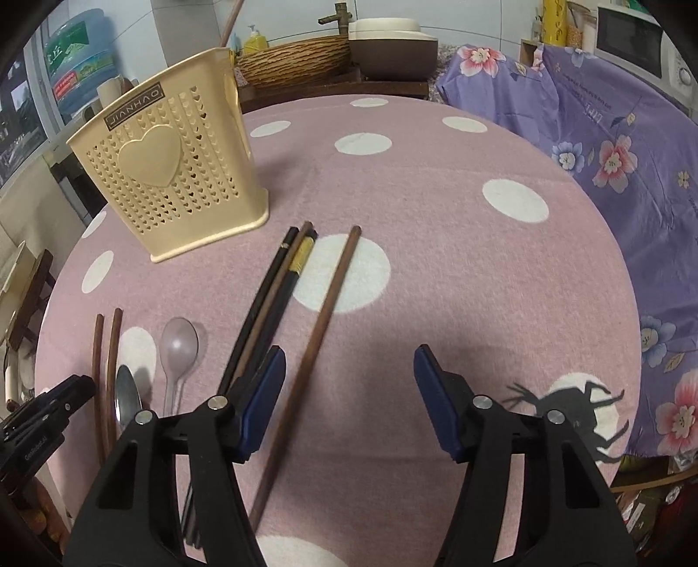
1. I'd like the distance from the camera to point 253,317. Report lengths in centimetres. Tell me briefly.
Maybe 16.3 cm.
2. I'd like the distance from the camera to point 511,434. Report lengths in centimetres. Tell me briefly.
Maybe 5.8 cm.
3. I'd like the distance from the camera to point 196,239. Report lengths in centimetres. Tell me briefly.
Maybe 21.4 cm.
